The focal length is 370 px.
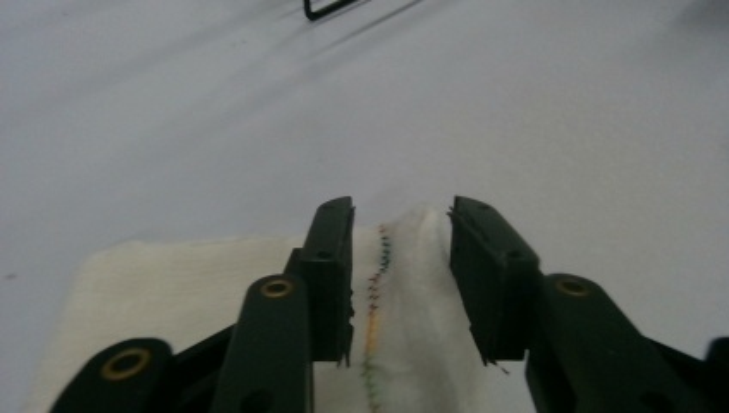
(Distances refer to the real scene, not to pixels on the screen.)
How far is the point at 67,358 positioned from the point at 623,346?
14.7 centimetres

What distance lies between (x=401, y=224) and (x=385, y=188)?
3.0 centimetres

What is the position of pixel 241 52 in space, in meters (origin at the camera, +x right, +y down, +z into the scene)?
(-0.069, -0.086, 0.207)

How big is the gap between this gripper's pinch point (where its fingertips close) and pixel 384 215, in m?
0.048

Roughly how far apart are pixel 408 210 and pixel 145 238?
108 millimetres

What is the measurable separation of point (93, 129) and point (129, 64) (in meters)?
0.045

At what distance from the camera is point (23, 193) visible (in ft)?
0.509

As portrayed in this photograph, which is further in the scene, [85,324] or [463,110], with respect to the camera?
[463,110]

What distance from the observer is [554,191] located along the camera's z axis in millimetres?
173

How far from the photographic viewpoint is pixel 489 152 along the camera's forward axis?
0.599 feet

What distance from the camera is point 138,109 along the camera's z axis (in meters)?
0.182

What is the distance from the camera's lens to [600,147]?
0.190 meters

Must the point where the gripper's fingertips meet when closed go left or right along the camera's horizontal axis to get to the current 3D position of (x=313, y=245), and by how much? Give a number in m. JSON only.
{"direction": "left", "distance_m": 0.021}

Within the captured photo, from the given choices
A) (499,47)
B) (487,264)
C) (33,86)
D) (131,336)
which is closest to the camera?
(487,264)

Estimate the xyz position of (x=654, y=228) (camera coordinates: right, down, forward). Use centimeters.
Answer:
(13.0, 1.0, 16.7)

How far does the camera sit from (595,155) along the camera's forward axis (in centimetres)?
18.6

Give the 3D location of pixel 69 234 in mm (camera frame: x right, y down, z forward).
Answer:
(-118, 11, 147)

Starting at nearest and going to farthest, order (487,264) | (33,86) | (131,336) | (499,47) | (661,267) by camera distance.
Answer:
(487,264)
(131,336)
(661,267)
(33,86)
(499,47)

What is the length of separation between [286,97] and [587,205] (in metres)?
0.155

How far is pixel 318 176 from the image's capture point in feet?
0.554

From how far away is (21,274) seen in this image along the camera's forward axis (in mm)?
138

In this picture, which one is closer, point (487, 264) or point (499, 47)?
point (487, 264)

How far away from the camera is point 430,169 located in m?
0.175

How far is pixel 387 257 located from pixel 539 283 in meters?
0.062

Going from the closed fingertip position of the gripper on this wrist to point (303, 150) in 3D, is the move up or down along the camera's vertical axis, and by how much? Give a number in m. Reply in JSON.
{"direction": "up", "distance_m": 0.034}

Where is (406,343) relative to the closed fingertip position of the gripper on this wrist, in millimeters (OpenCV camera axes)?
(3, 32, -4)
